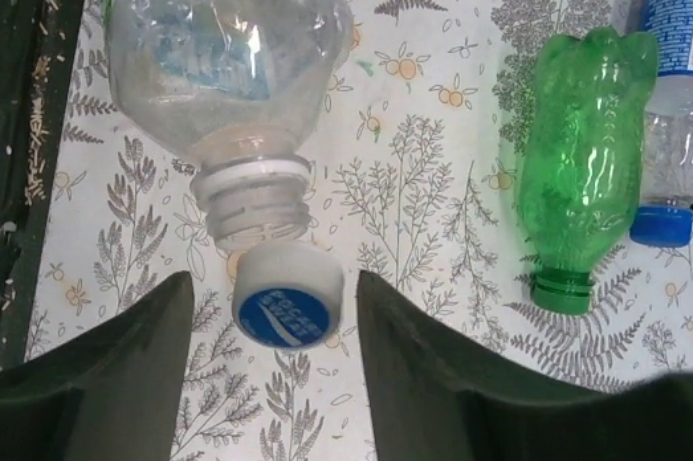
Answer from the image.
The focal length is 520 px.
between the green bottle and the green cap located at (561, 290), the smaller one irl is the green cap.
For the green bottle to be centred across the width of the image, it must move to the left.
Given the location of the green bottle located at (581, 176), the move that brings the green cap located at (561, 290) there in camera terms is 0 millimeters to the right, 65 millimeters up and 20 millimeters back.
